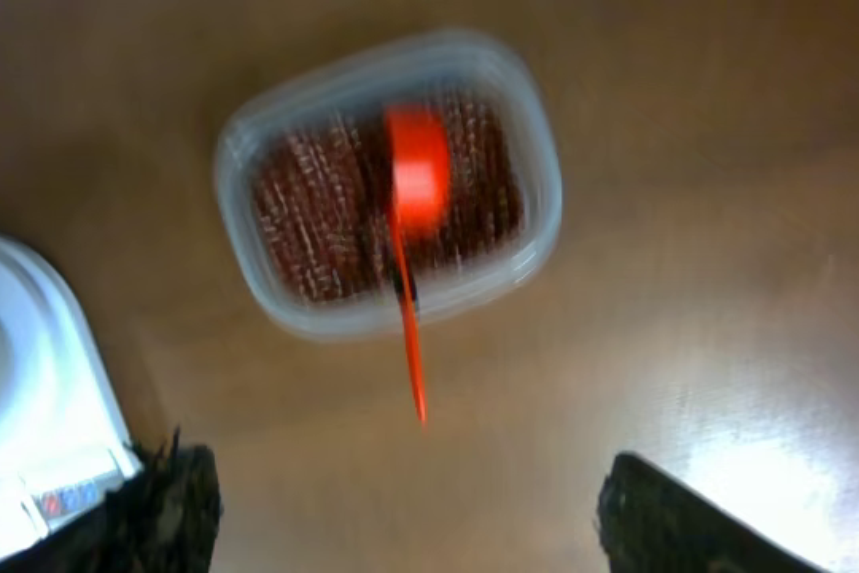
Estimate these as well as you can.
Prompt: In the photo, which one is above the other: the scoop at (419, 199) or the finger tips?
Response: The scoop at (419, 199)

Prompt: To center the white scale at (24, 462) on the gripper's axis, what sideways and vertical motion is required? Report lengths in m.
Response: Left: 0.255 m, down: 0.170 m

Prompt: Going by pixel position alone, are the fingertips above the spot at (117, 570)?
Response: Yes

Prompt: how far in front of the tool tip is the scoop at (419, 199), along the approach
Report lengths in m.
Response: 0.190 m

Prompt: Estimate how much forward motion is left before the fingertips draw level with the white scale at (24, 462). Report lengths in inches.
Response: 7.1 in

